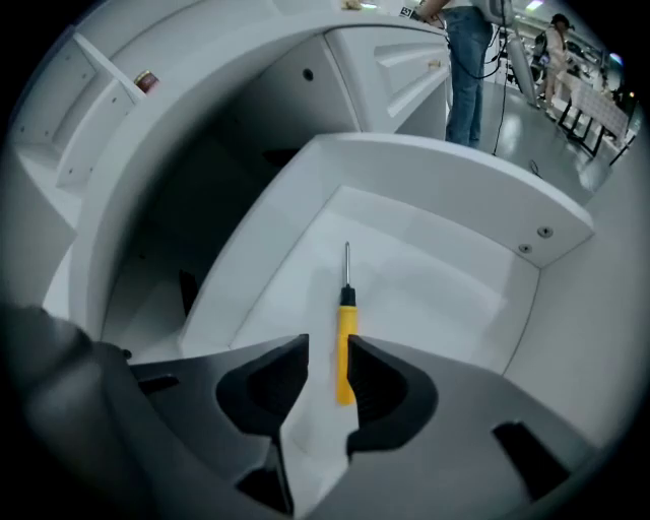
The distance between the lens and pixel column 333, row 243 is 0.18 m.
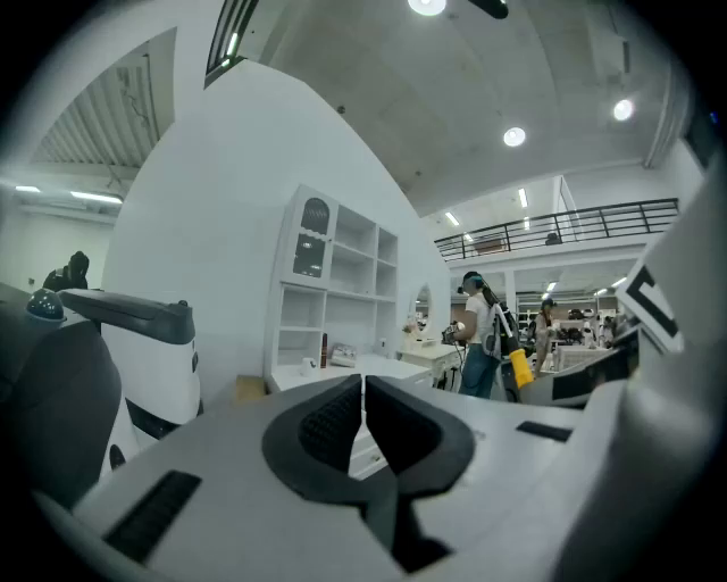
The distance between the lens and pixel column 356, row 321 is 1.55 m.
